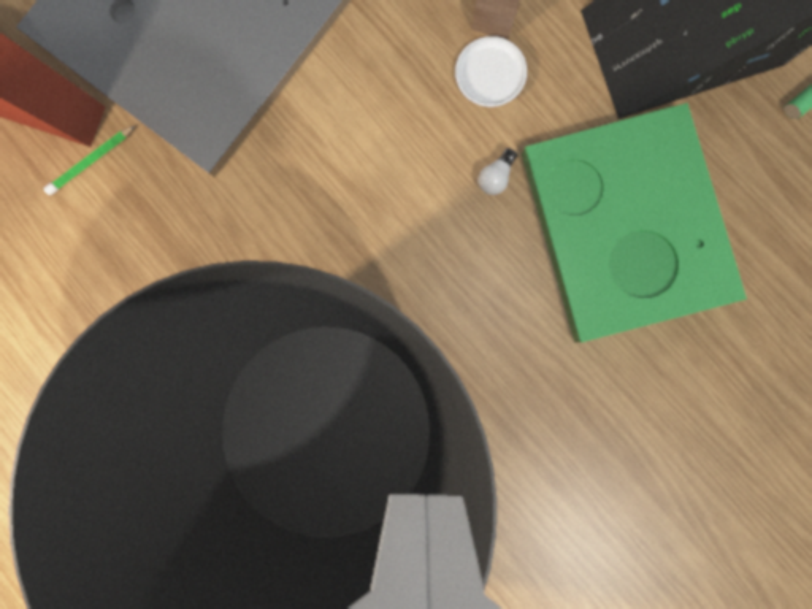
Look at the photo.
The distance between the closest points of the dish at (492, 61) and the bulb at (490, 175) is 1.4 inches.
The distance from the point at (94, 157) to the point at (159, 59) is 3.7 inches.
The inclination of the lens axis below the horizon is 86 degrees.
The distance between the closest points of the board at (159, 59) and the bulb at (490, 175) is 6.6 inches.
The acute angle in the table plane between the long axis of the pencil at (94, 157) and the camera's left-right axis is 37 degrees.
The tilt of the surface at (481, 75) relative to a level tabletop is 0 degrees.
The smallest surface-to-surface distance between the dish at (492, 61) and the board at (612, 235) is 1.6 inches.
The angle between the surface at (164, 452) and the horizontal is 79 degrees.
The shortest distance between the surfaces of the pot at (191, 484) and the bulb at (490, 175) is 5.2 inches.
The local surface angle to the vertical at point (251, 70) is 90 degrees.
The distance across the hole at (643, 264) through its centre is 2.0 inches.
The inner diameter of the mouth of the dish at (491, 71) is 2.0 inches.
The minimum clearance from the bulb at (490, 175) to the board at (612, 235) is 0.2 inches.
